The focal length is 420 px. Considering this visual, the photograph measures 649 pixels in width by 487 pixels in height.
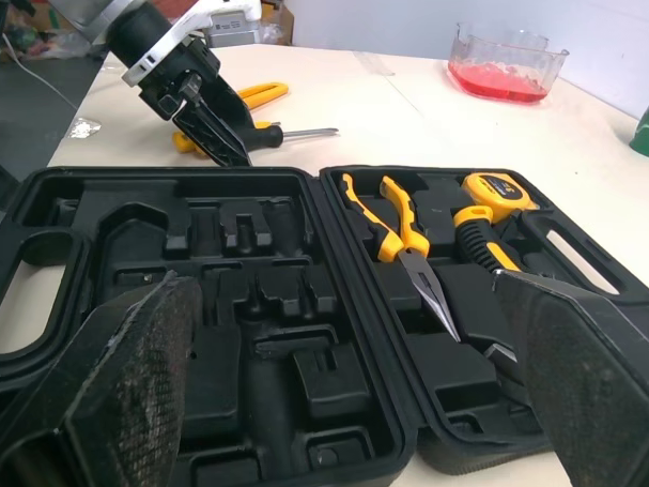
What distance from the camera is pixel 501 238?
0.303 m

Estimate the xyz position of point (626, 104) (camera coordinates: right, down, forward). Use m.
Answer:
(0.493, -0.227, 0.682)

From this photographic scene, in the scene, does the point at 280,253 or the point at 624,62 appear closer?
the point at 280,253

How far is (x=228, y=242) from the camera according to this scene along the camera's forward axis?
0.856 ft

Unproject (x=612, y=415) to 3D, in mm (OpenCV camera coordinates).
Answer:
(42, 25, 61)

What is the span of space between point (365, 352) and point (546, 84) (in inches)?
24.28

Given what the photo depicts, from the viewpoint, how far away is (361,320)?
21.6 cm

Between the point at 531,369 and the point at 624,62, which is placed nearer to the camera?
the point at 531,369

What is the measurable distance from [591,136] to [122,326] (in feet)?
2.201

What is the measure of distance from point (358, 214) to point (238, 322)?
118 millimetres

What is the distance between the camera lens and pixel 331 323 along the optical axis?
0.231m

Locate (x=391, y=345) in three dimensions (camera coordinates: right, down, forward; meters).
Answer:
(0.033, 0.050, 0.208)

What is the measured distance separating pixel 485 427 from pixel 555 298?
139mm

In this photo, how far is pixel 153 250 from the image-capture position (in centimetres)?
25.8

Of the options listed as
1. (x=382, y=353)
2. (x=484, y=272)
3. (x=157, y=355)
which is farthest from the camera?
(x=484, y=272)

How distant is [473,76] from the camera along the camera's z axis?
65.7 cm

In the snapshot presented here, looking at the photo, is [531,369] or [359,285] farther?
[359,285]

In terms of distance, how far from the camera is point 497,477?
0.190 m

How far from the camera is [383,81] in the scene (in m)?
0.636

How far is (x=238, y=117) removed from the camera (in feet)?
1.241

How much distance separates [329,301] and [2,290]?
6.33 inches

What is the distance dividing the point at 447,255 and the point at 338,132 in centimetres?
22.5

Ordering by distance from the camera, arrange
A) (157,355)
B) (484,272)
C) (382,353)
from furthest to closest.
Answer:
(484,272) → (382,353) → (157,355)
